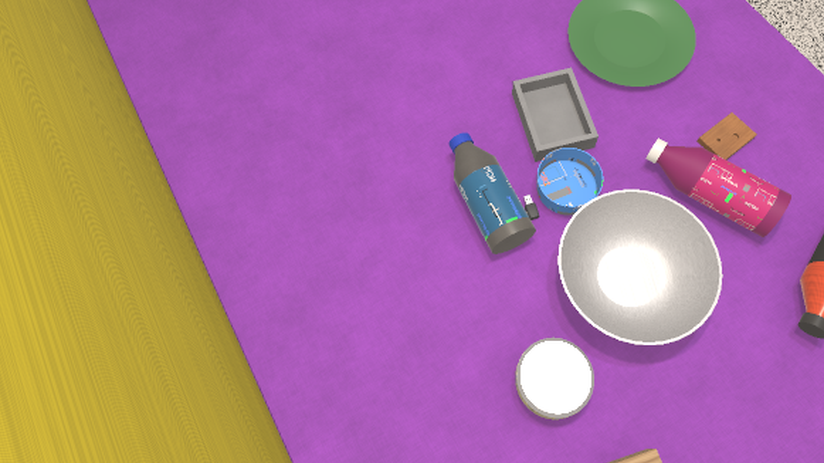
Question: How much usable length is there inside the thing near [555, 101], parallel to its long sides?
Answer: 9.6 cm.

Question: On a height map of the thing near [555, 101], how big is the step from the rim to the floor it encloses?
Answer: 2.4 cm.

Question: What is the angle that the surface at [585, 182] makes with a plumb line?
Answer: 89 deg.

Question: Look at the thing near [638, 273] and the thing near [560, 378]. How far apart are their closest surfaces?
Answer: 3.0 cm.

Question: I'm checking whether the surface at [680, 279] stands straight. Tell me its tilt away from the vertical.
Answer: 51 deg.

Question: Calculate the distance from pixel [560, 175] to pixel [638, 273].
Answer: 15.8 cm.

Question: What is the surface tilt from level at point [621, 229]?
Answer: 39 deg.

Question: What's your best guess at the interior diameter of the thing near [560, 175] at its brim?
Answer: 8.0 cm.

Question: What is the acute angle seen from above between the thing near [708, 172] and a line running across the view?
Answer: 36 deg.

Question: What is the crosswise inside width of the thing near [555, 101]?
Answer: 6.8 cm.

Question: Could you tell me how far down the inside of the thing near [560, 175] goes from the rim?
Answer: 3.1 cm.

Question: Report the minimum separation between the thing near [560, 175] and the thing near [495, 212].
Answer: 3.1 cm.

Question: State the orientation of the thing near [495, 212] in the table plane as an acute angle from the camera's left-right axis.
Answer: 66 deg.

